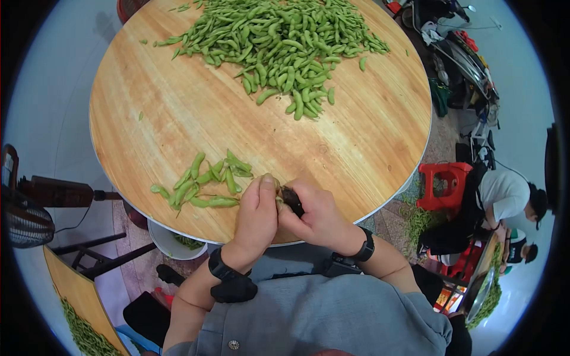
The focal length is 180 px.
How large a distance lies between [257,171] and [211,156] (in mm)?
87

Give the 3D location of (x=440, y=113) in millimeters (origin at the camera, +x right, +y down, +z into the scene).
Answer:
(1709, -612, 1336)

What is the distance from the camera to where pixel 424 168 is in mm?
1180

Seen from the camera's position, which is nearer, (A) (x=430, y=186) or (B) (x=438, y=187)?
(A) (x=430, y=186)

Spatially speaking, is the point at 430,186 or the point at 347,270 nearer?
the point at 347,270

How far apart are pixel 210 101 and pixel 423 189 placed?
1.652 m

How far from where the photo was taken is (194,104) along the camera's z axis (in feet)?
1.032

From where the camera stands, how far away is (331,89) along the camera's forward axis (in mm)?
353

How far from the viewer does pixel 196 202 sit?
0.958 ft

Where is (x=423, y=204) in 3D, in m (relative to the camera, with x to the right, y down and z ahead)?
(1.137, 0.272, 1.124)

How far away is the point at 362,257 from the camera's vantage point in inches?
9.91

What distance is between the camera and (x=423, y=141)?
38.4 cm

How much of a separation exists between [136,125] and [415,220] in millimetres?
1759

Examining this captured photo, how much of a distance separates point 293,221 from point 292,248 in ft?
0.498

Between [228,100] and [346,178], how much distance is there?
10.85 inches

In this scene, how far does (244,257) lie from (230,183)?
4.94 inches

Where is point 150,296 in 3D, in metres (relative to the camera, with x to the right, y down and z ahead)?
(-0.793, 0.756, 0.671)

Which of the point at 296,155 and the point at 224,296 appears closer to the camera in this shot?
the point at 224,296

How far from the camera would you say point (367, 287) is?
0.193 meters

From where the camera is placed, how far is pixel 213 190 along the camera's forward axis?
0.989 ft

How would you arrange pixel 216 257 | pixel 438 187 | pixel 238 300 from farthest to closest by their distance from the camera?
pixel 438 187, pixel 216 257, pixel 238 300

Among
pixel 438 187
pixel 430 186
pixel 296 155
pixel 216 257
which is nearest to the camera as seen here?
pixel 216 257

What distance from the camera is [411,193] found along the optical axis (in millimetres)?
1202
